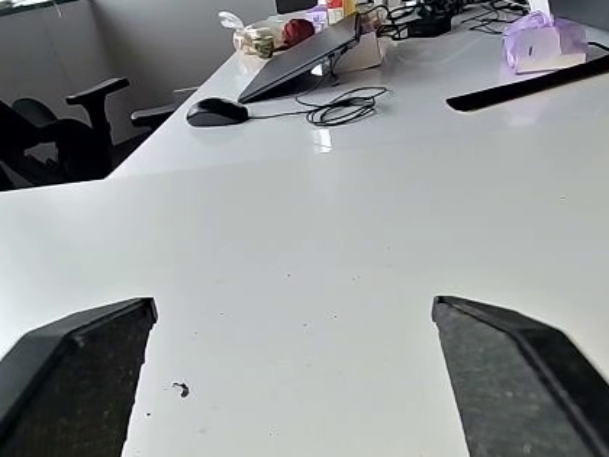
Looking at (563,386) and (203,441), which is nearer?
(563,386)

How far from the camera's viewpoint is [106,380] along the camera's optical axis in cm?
7.2

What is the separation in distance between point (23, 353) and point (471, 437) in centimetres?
7.6

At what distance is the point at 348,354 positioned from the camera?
0.892ft

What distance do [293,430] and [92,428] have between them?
0.183 meters

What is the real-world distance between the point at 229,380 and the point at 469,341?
0.698ft

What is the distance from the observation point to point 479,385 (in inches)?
3.00

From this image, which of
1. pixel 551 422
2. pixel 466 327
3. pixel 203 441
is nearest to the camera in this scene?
pixel 551 422

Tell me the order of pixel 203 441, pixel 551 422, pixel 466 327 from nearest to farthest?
pixel 551 422 < pixel 466 327 < pixel 203 441

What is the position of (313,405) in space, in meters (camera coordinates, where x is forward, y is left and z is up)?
(0.241, -0.006, -0.101)

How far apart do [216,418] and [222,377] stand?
31mm

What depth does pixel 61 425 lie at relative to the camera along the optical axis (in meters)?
0.059

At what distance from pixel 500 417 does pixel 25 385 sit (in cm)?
7.1

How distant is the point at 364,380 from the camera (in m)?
0.253

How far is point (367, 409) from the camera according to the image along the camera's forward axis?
0.235 metres

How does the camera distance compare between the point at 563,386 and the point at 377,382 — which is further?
the point at 377,382

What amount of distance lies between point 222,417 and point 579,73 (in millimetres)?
711

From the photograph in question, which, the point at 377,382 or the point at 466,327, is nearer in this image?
the point at 466,327

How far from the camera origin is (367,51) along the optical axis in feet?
3.035

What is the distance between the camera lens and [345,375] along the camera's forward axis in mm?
258

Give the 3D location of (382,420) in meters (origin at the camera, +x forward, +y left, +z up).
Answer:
(0.228, -0.042, -0.103)

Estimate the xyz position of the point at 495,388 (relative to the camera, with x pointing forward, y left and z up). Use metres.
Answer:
(0.071, -0.031, -0.026)

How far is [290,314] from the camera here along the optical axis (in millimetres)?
314
